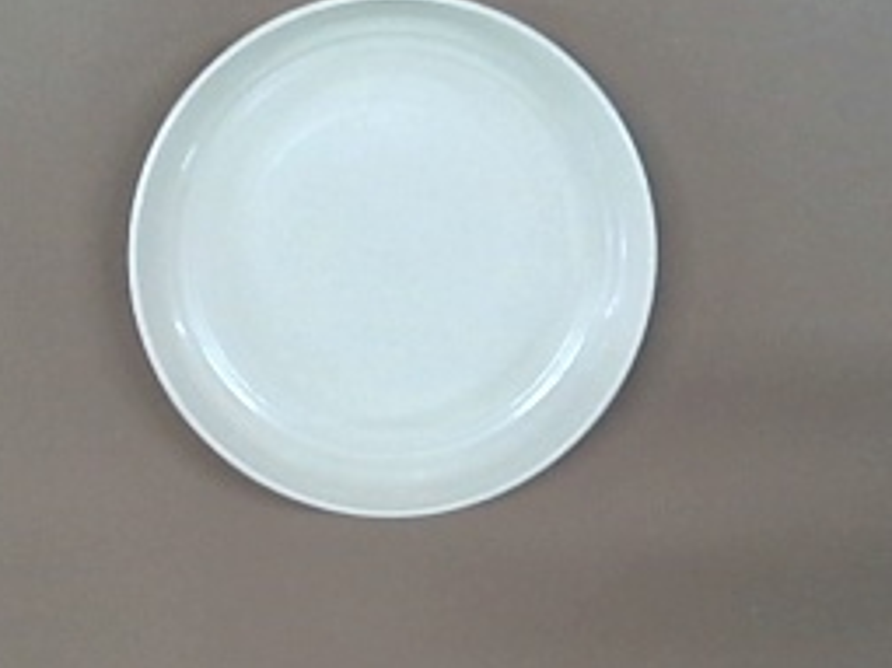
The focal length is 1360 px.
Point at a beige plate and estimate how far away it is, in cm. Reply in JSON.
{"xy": [393, 253], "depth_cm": 52.8}
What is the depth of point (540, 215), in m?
0.53
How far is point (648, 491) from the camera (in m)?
0.56
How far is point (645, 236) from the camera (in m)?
0.51
